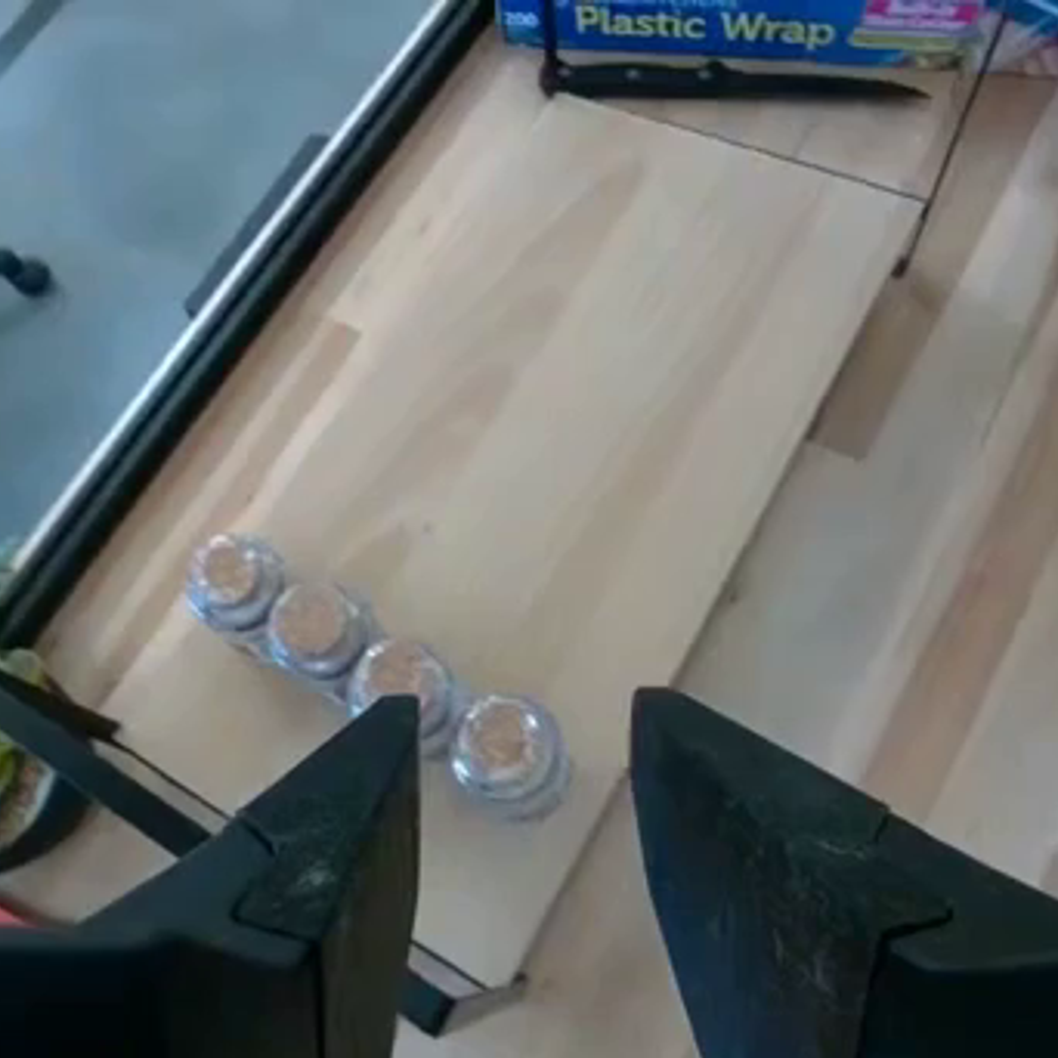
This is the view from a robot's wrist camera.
A grasp on the jar at (505, 759) requires a jaw opening of about 4 centimeters.
